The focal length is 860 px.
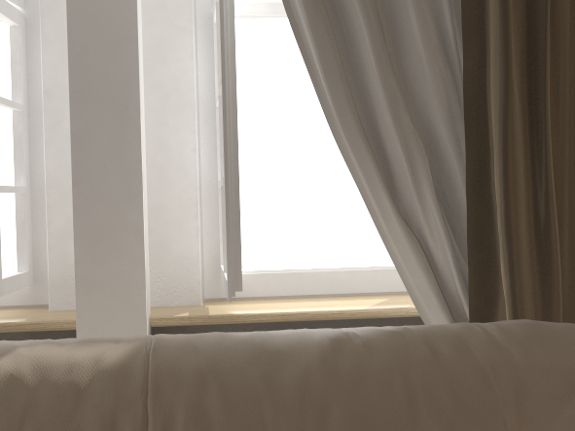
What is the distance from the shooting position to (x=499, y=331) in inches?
63.4

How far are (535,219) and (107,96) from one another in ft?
3.98

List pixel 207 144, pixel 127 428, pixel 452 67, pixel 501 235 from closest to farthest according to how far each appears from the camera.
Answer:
1. pixel 127 428
2. pixel 501 235
3. pixel 452 67
4. pixel 207 144

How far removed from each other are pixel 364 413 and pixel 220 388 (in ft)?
0.79

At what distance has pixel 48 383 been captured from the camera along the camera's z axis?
144cm

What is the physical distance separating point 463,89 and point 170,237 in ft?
3.76

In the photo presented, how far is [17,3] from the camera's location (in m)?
2.82

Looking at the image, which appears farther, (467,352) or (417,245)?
(417,245)

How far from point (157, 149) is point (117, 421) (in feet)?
5.07

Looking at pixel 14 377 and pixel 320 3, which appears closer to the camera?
pixel 14 377

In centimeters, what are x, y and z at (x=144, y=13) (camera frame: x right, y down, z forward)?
(-47, -66, 281)

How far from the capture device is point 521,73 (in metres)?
2.13

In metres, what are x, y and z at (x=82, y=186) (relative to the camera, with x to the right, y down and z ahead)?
(-0.59, -0.08, 2.44)

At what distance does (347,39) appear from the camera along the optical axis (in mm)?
2204

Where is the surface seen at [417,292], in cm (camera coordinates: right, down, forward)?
(33, 19, 220)

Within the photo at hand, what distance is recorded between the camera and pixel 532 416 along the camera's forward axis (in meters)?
1.46

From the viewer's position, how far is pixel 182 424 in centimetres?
139

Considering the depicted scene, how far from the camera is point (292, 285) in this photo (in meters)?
2.99

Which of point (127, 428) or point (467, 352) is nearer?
point (127, 428)

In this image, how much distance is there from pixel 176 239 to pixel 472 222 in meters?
1.08

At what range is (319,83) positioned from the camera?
2.17 m

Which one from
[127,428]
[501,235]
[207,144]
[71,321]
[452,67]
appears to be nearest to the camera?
[127,428]

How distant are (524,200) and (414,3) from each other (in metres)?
0.55
